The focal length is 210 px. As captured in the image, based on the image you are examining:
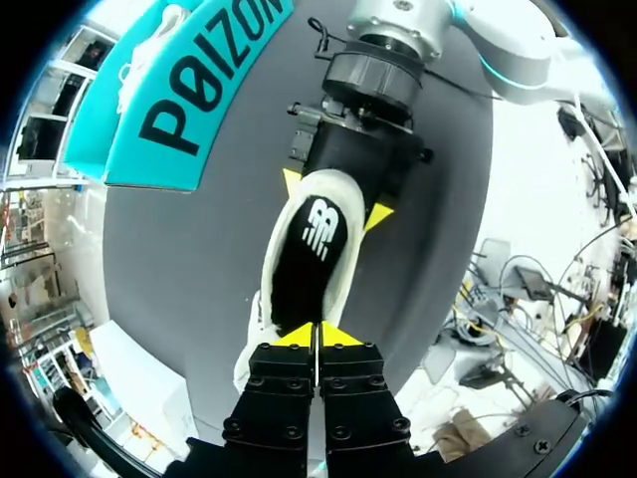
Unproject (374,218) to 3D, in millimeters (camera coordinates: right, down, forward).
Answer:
(56, -26, 208)

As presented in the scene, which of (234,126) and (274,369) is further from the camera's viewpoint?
(234,126)

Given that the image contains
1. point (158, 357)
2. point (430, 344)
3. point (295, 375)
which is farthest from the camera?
point (158, 357)

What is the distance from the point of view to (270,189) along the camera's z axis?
25.2cm

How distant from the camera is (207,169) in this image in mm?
255

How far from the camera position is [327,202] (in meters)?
0.203

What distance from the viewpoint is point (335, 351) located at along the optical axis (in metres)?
0.084

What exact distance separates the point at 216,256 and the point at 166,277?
0.399 ft

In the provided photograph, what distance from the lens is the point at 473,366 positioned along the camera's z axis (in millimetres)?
711

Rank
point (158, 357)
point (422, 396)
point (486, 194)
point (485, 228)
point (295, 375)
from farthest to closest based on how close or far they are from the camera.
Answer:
1. point (422, 396)
2. point (485, 228)
3. point (158, 357)
4. point (486, 194)
5. point (295, 375)

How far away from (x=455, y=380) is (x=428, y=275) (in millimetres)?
973

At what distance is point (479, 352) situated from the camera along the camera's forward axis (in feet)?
2.362

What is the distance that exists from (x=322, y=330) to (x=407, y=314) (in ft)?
0.658

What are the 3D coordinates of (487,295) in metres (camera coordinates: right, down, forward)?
(0.795, 0.241, 0.739)

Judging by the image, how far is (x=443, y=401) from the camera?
3.652ft

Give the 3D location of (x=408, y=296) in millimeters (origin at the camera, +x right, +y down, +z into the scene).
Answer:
(118, 69, 255)

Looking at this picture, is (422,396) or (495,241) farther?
(422,396)

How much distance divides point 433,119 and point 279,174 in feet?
0.739

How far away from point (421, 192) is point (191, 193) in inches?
12.47

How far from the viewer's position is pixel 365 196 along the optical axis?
0.242m

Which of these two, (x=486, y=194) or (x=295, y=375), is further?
(x=486, y=194)

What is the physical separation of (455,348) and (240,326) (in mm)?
964

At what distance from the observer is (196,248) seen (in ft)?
0.892
